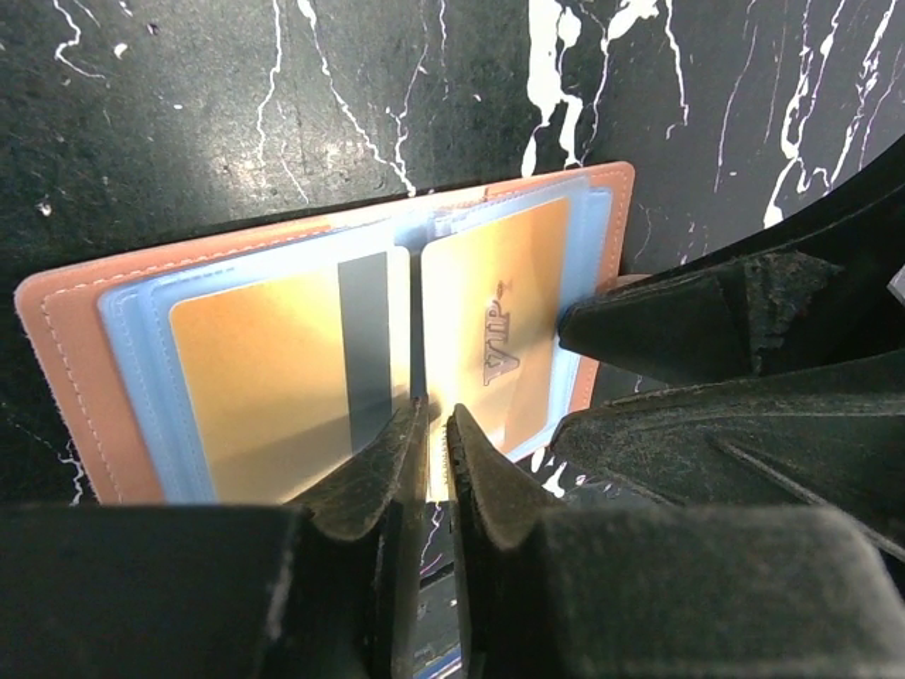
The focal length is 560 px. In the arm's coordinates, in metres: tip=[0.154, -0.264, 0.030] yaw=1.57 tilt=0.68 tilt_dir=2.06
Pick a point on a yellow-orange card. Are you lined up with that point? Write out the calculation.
Yellow-orange card: pixel (293, 361)
Spot straight below the gripper: (423, 402)
Offset right in the image ≈ -0.033 m
Offset up in the image ≈ 0.025 m
Image right, in the arm's axes = (cos(yaw), sin(yaw)) = (cos(1.57), sin(1.57)) = (0.001, 1.000)
Image up, in the arm's axes = (-sin(yaw), cos(yaw)) = (-1.000, 0.001)
Move = offset right × image right + offset up × image up = -0.033 × (0.001, 1.000) + 0.025 × (-1.000, 0.001) = (-0.025, -0.033) m
Goal = tip + move = (0.154, -0.264) + (-0.025, -0.033) = (0.129, -0.297) m
Distance to move = √((-0.025)² + (-0.033)²) = 0.041 m
Lined up (within 0.02 m)? 0.041 ≥ 0.02, so no
